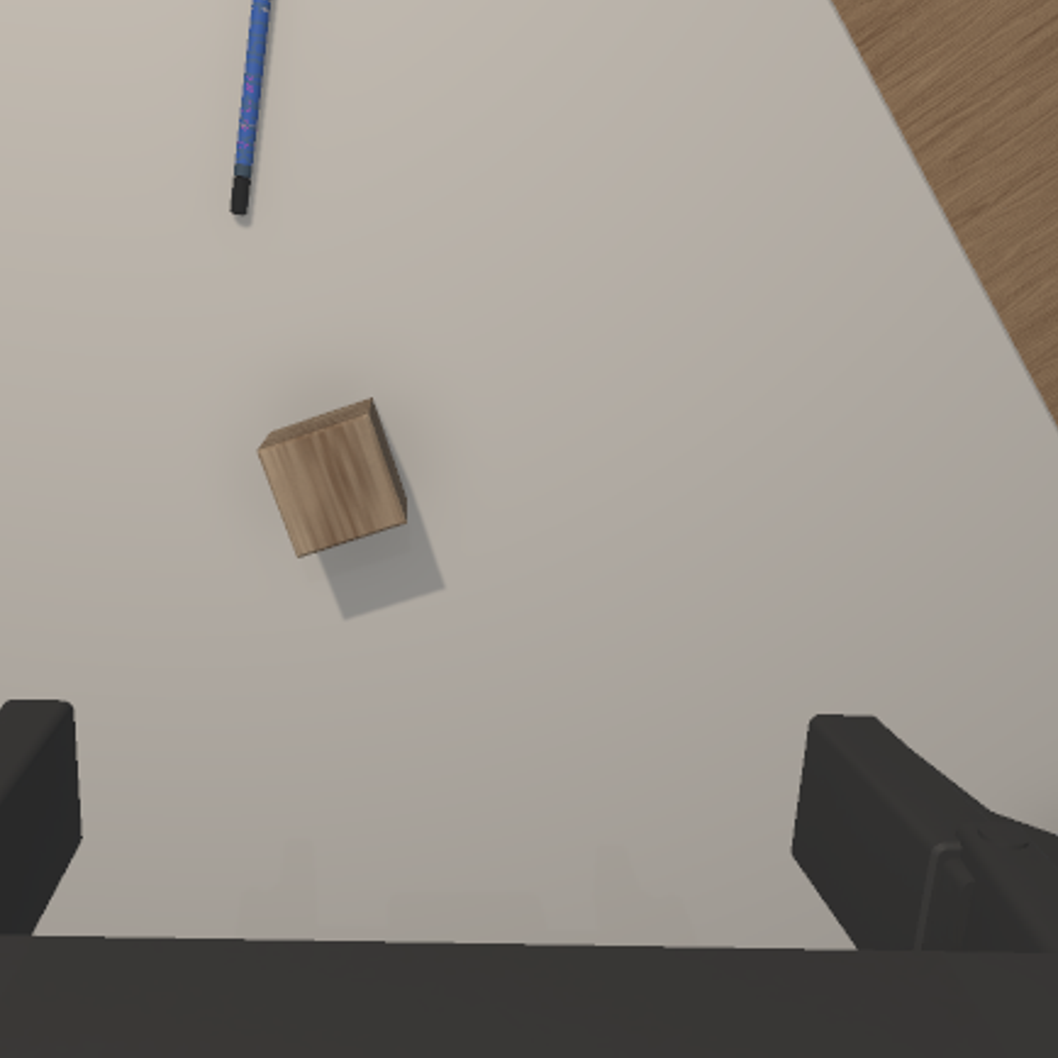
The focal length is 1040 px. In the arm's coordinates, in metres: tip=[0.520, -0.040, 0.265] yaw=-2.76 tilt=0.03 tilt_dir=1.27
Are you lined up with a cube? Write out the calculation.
Cube: pixel (335, 479)
Where the gripper would land: (418, 413)
Error right in the image ≈ -0.033 m
Error up in the image ≈ -0.019 m
Image right, in the arm's axes = (cos(yaw), sin(yaw)) = (cos(-2.76), sin(-2.76)) = (-0.928, -0.372)
Image up, in the arm's axes = (-sin(yaw), cos(yaw)) = (0.372, -0.928)
Move = error right · image right + error up · image up = -0.033 · (-0.928, -0.372) + (-0.019) · (0.372, -0.928) = (0.024, 0.030) m
Goal = tip + move = (0.520, -0.040) + (0.024, 0.030) = (0.544, -0.010) m
Length of the move = √(0.024² + 0.030²) = 0.038 m
Lined up (within 0.02 m)? 0.038 ≥ 0.02, so no
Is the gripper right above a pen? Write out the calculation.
Pen: pixel (252, 93)
Where the gripper would land: (418, 413)
Error right in the image ≈ -0.068 m
Error up in the image ≈ 0.123 m
Image right, in the arm's axes = (cos(yaw), sin(yaw)) = (cos(-2.76), sin(-2.76)) = (-0.928, -0.372)
Image up, in the arm's axes = (-sin(yaw), cos(yaw)) = (0.372, -0.928)
Move = error right · image right + error up · image up = -0.068 · (-0.928, -0.372) + 0.123 · (0.372, -0.928) = (0.109, -0.089) m
Goal = tip + move = (0.520, -0.040) + (0.109, -0.089) = (0.629, -0.129) m
Length of the move = √(0.109² + (-0.089)²) = 0.141 m
Lined up (within 0.02 m)? 0.141 ≥ 0.02, so no
